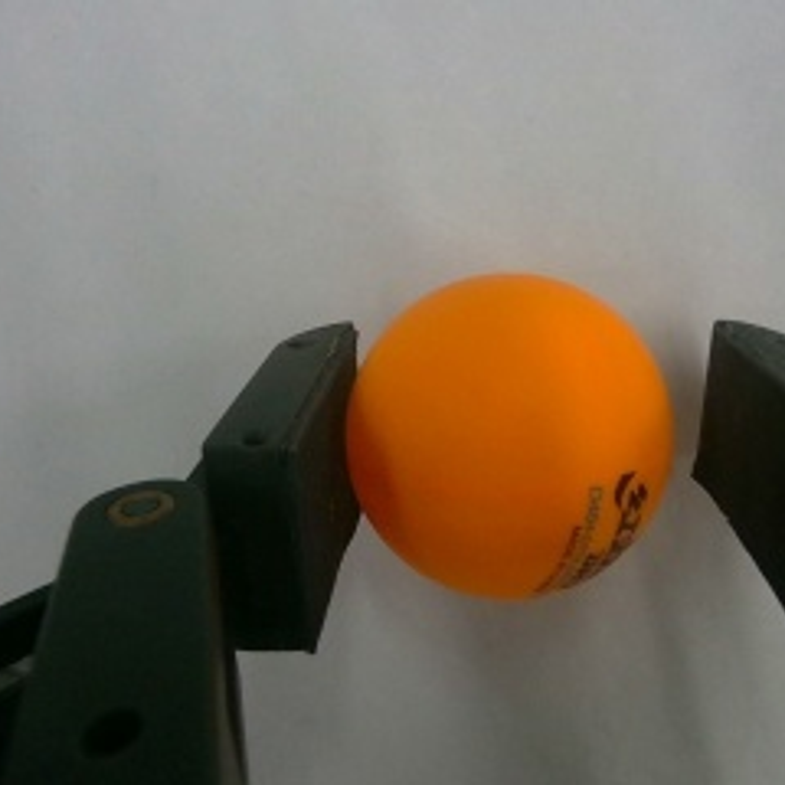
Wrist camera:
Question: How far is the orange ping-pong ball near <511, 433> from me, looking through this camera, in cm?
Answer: about 7.4 cm

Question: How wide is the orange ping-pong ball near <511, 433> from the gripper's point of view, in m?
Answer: about 0.037 m

